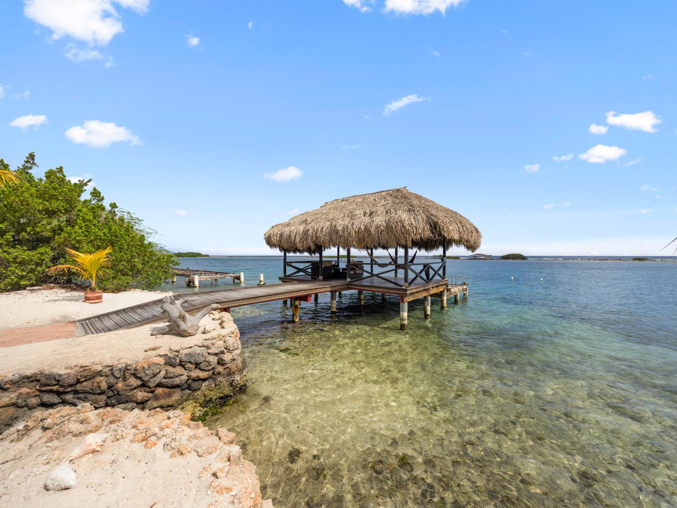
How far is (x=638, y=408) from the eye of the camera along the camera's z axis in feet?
17.1

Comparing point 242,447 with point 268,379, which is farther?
point 268,379

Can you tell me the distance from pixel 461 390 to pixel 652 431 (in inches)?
117

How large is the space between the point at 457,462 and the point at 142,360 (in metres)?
5.02

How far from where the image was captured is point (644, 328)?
11500 millimetres

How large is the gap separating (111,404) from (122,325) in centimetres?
271

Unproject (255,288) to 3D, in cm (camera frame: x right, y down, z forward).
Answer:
(-315, 129, 1009)

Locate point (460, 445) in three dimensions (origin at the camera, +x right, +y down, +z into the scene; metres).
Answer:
(1.88, 2.94, 4.08)

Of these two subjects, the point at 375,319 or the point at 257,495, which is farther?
the point at 375,319

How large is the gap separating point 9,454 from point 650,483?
7973mm

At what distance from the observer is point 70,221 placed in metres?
12.3

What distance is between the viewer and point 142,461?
9.65 feet

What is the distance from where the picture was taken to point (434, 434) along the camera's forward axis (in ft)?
14.1

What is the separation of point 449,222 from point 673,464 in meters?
8.19

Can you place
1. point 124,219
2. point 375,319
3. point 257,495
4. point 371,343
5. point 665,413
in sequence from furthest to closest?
point 124,219, point 375,319, point 371,343, point 665,413, point 257,495

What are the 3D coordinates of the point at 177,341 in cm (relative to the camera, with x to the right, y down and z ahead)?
(-308, 167, 507)

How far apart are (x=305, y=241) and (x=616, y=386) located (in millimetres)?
10466

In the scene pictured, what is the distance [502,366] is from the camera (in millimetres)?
7078

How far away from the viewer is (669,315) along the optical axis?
1414 centimetres

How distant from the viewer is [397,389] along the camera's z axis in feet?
18.8

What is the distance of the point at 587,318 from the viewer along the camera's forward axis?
13.5 metres

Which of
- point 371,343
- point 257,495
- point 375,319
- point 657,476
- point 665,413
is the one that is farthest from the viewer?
point 375,319

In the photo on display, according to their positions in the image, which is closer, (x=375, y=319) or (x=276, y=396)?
(x=276, y=396)
